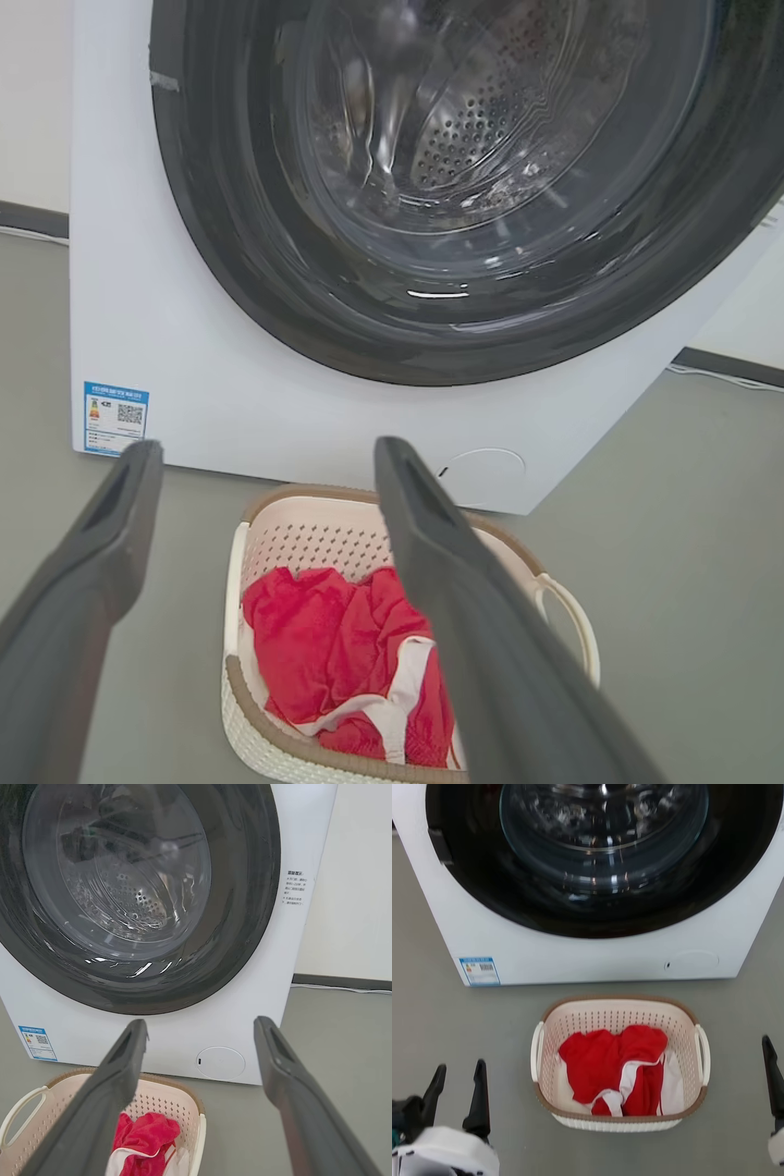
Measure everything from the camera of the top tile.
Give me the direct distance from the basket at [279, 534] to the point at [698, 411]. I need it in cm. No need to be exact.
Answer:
Approximately 123 centimetres.
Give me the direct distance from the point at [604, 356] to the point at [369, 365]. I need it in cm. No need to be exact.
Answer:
Approximately 26 centimetres.
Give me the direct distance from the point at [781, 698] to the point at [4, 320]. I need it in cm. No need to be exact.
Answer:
Approximately 130 centimetres.
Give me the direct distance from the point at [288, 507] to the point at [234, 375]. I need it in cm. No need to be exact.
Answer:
Approximately 17 centimetres.
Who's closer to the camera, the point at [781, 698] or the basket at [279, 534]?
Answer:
The basket at [279, 534] is nearer the lens.
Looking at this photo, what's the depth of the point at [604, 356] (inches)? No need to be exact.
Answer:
Maybe 25 inches.
